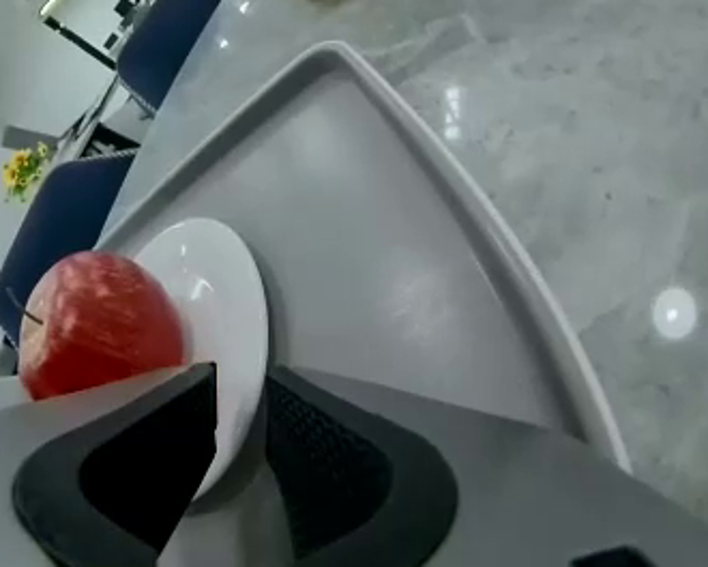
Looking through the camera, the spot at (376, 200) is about 0.143 m away.
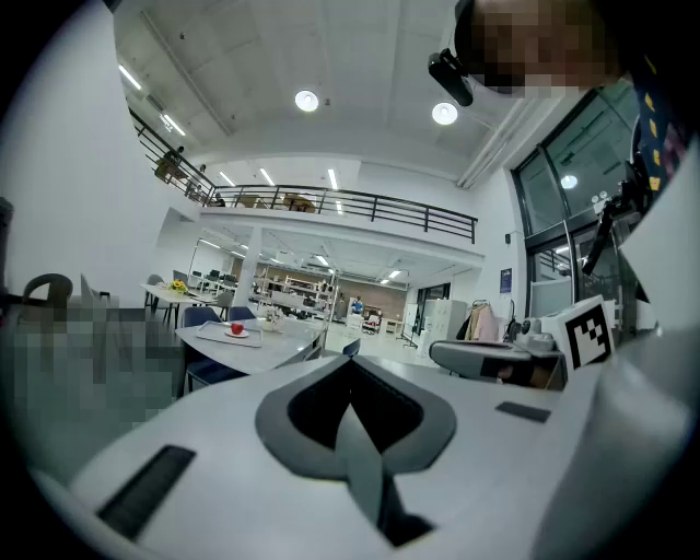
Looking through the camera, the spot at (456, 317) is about 3.484 m away.
